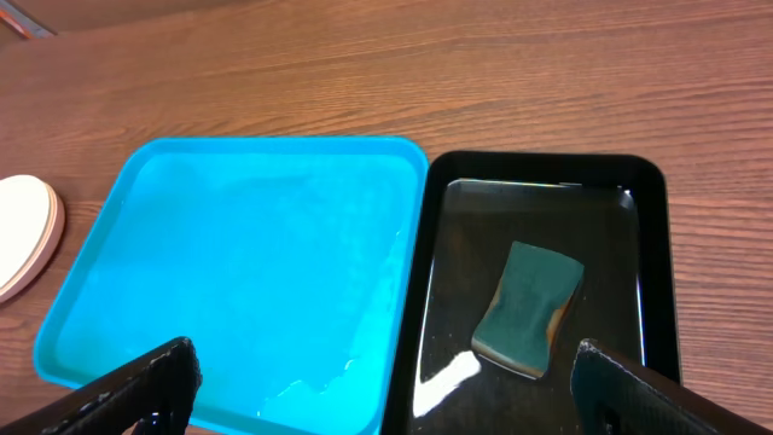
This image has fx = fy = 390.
<question>How far are the tips of the gripper jaws from the dark green sponge? [centimeters] Return JSON.</question>
<answer>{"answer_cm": 22.8}</answer>
